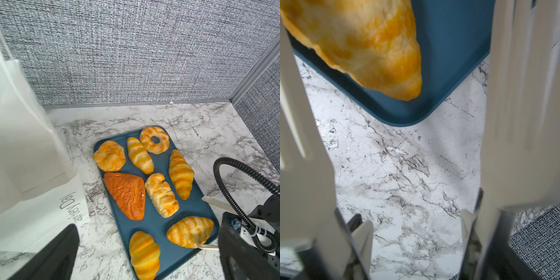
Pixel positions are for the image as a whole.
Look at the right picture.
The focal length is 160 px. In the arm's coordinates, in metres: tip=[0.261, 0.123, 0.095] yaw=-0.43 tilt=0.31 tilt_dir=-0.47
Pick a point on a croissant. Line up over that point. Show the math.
Croissant: pixel (366, 40)
Spot straight below the gripper: (393, 148)
Error right in the image ≈ -0.015 m
Error up in the image ≈ 0.091 m
Image right, in the arm's axes = (cos(yaw), sin(yaw)) = (cos(-0.43), sin(-0.43)) = (0.909, -0.417)
Image up, in the arm's axes = (-sin(yaw), cos(yaw)) = (0.417, 0.909)
Move = error right × image right + error up × image up = -0.015 × (0.909, -0.417) + 0.091 × (0.417, 0.909) = (0.024, 0.089) m
New position = tip + move = (0.261, 0.123) + (0.024, 0.089) = (0.285, 0.212) m
Length of the move = √(0.024² + 0.089²) = 0.092 m
Lined up before the move (within 0.02 m)? 0.092 ≥ 0.02, so no
